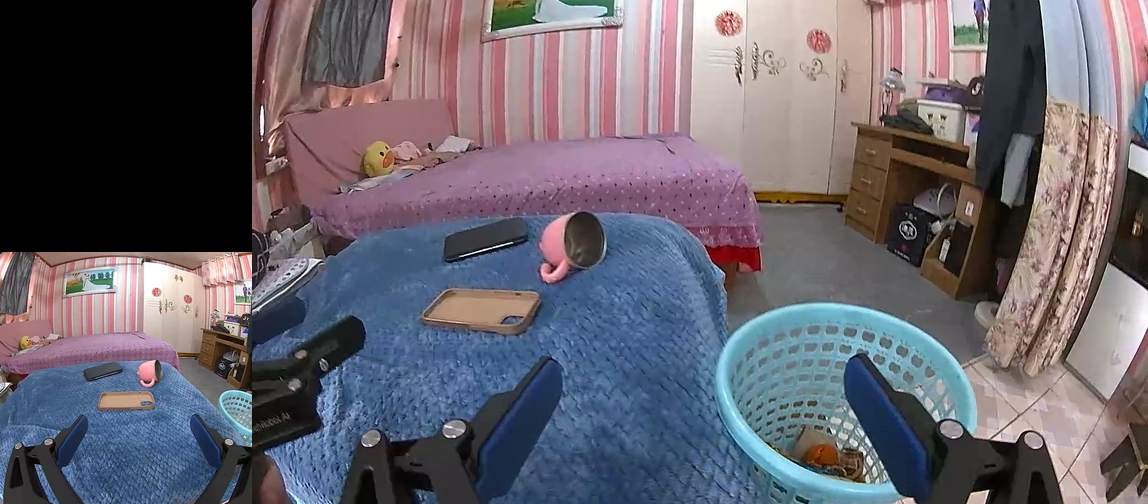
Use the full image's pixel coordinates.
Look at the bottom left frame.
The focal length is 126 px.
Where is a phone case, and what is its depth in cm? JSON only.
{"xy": [126, 400], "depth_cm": 34.7}
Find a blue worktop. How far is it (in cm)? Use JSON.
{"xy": [130, 446], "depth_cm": 21.1}
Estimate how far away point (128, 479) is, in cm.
15.2
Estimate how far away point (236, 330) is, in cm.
152.2
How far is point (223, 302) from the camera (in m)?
1.841
